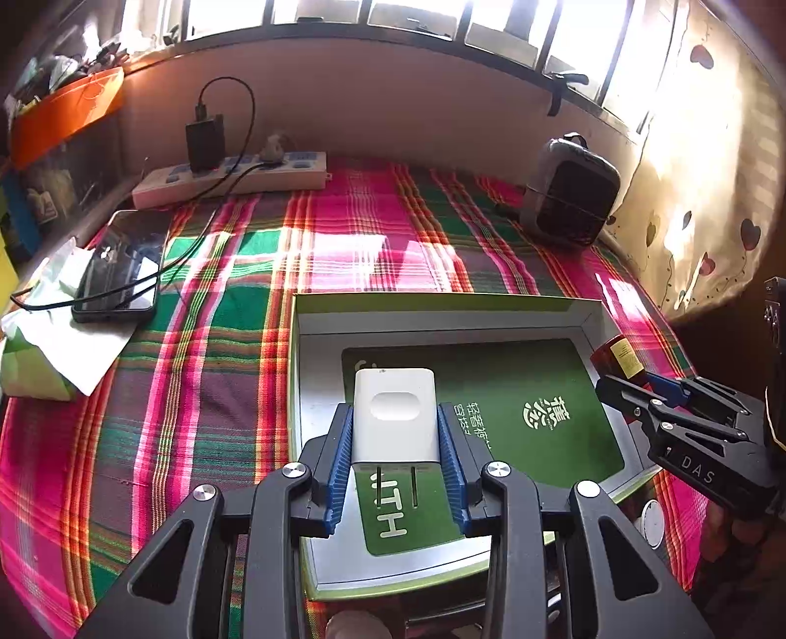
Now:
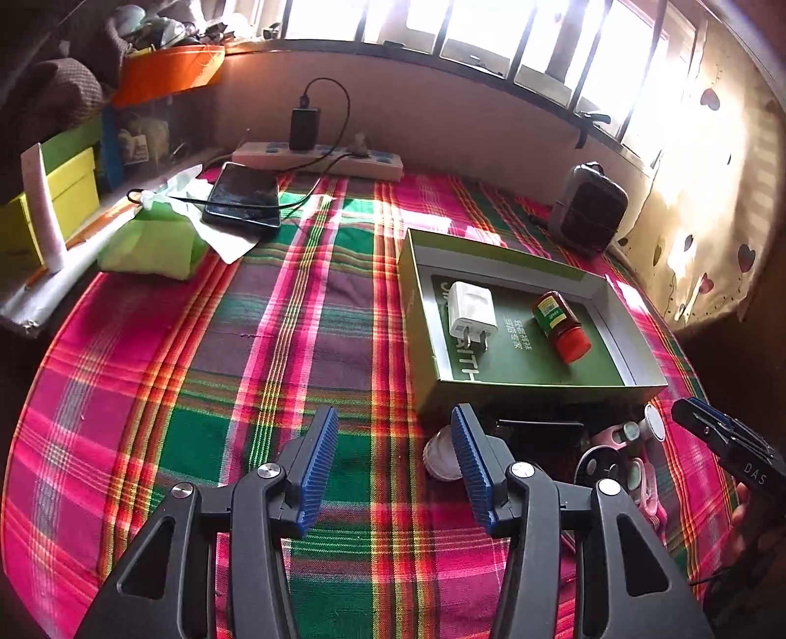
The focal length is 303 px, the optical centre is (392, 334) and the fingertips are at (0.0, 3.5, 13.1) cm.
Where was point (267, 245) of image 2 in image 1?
[143, 335]
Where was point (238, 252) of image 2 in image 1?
[105, 366]
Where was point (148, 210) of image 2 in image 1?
[11, 339]
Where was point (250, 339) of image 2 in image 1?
[129, 487]
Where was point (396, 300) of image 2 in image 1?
[286, 410]
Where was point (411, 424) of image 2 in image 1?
[309, 600]
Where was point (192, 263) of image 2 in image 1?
[66, 385]
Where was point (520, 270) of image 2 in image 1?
[476, 316]
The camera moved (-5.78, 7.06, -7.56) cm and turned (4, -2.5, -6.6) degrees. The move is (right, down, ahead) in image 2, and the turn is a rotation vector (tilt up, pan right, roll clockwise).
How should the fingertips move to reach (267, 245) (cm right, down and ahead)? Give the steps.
Same point in image 1: (143, 335)
Lens distortion: too large to triangulate
Depth by eye ≈ 24.2 cm
Right of the camera ≈ -10.9 cm
Down from the camera ≈ -7.8 cm
Offset = (right, down, depth) − fingertips = (-10.9, -7.8, 24.2) − (0.0, 3.5, 13.1) = (-10.9, -11.3, 11.1) cm
Between the fingers? no
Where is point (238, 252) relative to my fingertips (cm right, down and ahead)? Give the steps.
Same point in image 1: (105, 366)
Lens distortion: too large to triangulate
Depth by eye ≈ 20.8 cm
Right of the camera ≈ -11.9 cm
Down from the camera ≈ -6.3 cm
Offset = (right, down, depth) − fingertips = (-11.9, -6.3, 20.8) − (0.0, 3.5, 13.1) = (-11.9, -9.8, 7.7) cm
Between the fingers? no
